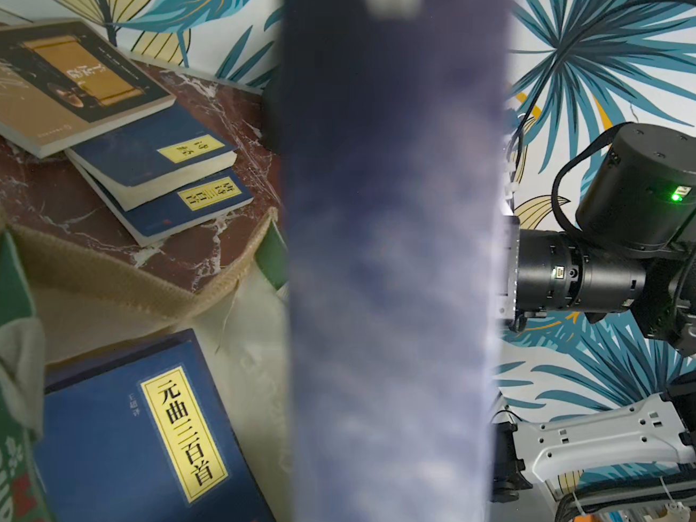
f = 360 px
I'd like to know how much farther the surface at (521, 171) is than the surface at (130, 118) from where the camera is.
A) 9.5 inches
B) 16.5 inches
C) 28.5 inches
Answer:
A)
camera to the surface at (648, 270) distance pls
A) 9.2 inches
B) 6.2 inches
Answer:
A)
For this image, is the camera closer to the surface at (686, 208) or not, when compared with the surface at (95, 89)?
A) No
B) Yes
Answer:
B)
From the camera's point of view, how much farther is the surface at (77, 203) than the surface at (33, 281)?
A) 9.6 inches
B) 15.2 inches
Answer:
A)
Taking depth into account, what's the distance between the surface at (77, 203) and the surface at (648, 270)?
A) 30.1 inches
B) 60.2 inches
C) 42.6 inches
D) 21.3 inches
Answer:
D)
